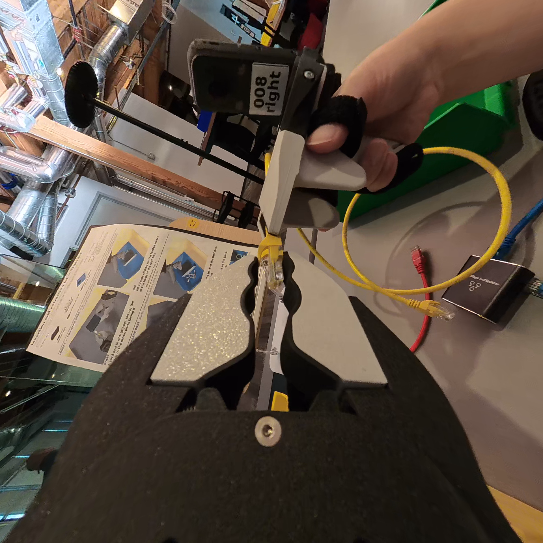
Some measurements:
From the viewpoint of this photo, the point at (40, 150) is 2.83 m away.
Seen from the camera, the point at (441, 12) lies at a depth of 0.15 m.
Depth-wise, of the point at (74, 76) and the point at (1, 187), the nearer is the point at (74, 76).
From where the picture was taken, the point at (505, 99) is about 0.25 m away.
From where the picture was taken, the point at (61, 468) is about 0.05 m away.
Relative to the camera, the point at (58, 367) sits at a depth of 4.77 m.
